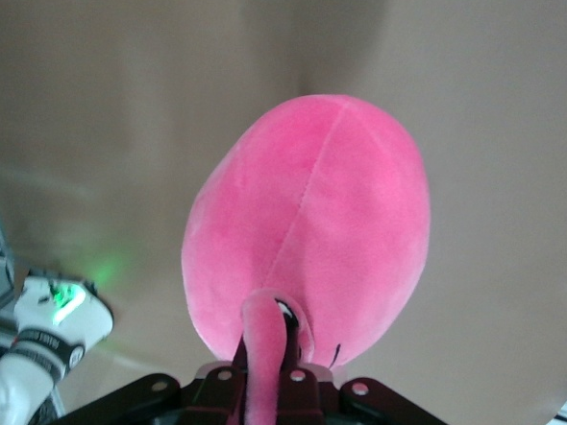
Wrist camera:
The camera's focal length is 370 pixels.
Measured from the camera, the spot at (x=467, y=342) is 67 cm away.
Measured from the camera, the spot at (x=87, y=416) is 10 cm away.
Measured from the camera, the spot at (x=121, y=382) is 101 cm away.
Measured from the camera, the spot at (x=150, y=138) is 60 cm away.
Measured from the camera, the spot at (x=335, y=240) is 17 cm away.
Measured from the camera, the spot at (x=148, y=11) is 50 cm away.
